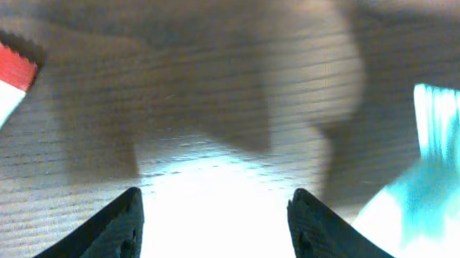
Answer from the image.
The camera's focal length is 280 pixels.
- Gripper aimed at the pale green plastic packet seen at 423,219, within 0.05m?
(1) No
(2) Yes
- (1) No
